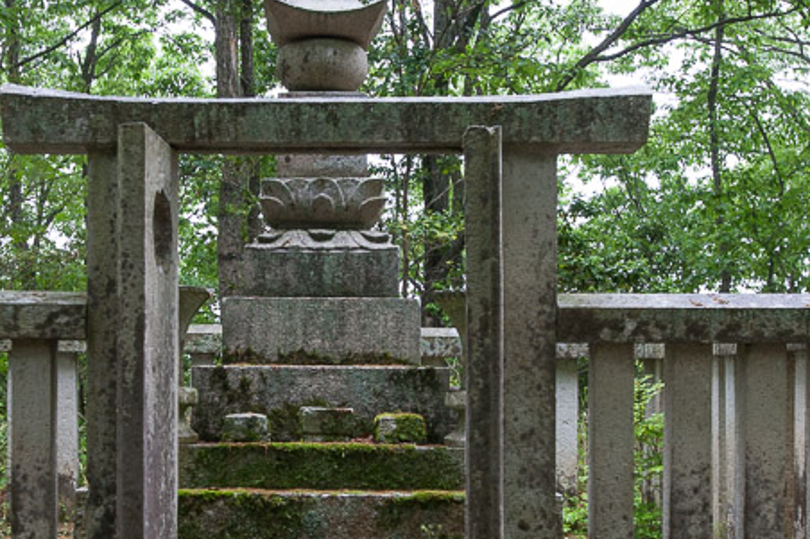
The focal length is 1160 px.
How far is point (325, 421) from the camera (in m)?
5.320
